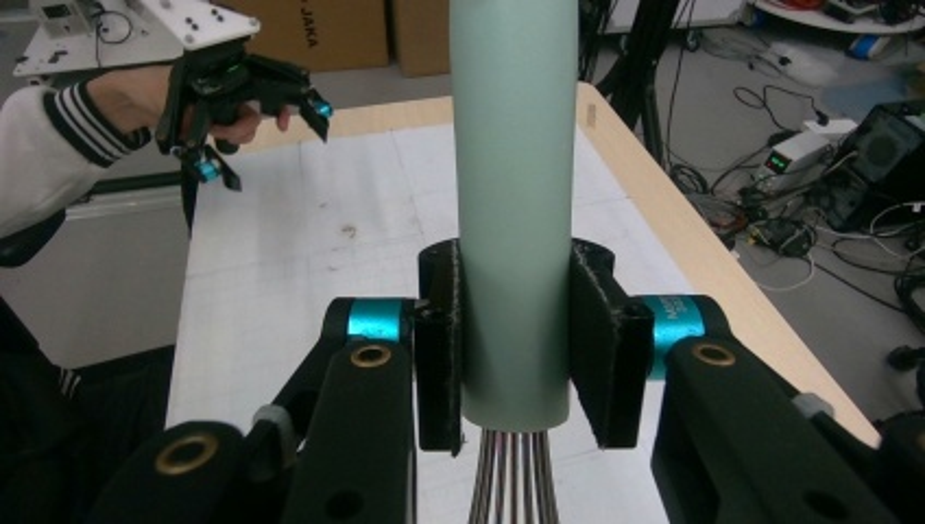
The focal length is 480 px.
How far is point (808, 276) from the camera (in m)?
1.37
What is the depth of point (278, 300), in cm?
46.5
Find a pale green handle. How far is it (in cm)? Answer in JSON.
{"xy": [511, 36], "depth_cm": 8.1}
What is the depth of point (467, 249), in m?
0.09
